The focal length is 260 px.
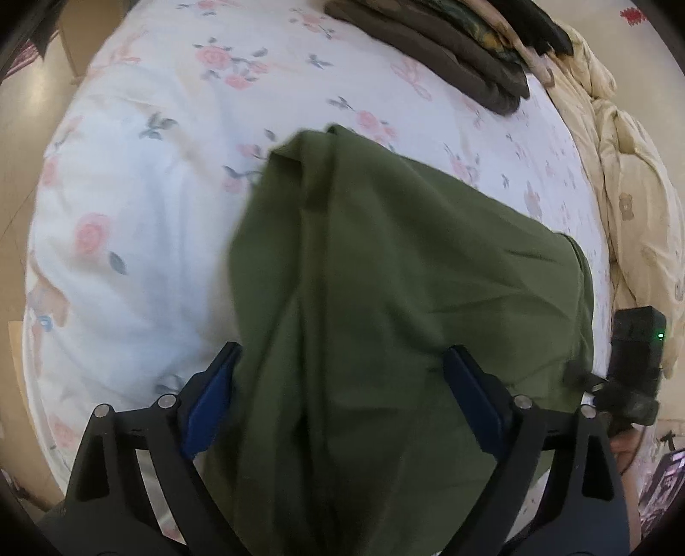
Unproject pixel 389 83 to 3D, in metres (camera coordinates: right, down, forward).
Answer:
(0.037, -0.156, 0.170)

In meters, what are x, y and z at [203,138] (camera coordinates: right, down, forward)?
(-0.068, -0.066, 0.102)

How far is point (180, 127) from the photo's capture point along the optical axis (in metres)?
0.096

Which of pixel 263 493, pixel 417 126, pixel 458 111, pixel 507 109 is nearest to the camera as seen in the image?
pixel 263 493

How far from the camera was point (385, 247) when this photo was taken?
92 mm

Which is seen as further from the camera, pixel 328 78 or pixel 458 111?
pixel 458 111

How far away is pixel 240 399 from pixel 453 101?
0.296 meters

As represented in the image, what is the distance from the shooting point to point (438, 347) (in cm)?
9.8

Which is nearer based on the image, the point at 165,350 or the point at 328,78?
the point at 165,350

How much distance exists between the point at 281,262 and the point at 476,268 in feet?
0.266

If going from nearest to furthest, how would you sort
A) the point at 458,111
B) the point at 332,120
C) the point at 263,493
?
the point at 263,493 → the point at 332,120 → the point at 458,111

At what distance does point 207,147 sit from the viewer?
0.103m

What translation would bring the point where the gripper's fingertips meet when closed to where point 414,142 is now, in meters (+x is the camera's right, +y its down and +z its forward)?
(0.051, -0.131, 0.039)

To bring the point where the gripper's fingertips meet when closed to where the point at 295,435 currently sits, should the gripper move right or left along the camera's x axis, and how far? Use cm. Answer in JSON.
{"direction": "left", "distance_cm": 2.0}

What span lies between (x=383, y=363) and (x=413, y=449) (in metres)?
0.044

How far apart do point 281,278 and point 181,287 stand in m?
0.043

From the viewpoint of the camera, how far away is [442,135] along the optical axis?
188 millimetres

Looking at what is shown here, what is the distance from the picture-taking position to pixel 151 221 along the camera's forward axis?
87mm

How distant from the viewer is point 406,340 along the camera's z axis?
9.4 centimetres

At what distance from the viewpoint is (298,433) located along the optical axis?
0.302 feet

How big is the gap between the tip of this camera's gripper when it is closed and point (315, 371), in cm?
4.0

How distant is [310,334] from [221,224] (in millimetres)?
60

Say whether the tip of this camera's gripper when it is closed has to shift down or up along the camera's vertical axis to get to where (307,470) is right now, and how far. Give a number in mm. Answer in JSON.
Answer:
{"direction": "down", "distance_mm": 50}

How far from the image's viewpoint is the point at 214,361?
87 millimetres

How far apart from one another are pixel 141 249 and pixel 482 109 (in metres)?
0.342

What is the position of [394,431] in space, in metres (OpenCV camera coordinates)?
(0.020, 0.062, 0.091)

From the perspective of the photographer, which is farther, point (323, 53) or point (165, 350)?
point (323, 53)
